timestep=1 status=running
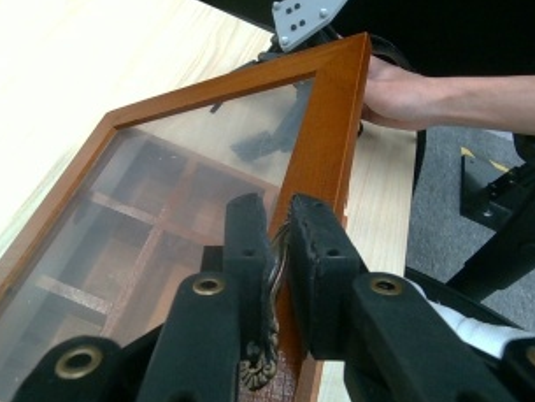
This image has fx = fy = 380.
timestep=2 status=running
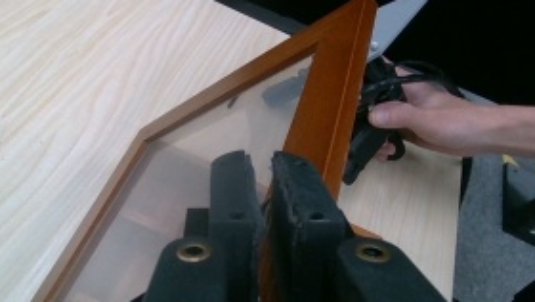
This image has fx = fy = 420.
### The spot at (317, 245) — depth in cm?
7.8 cm

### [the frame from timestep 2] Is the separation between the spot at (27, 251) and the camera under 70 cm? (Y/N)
Y

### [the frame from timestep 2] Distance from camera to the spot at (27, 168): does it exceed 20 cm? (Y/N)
Y

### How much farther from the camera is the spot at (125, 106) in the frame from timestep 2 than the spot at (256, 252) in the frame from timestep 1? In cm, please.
31.0 cm

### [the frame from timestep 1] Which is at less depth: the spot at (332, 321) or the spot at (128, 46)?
the spot at (332, 321)

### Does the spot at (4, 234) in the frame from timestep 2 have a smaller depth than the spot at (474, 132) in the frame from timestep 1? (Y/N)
Y

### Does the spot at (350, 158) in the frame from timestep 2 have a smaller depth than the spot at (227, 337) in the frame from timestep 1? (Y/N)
N

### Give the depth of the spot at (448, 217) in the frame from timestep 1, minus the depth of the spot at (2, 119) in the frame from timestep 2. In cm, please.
111.6 cm

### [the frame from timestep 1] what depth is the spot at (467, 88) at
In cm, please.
35.6 cm

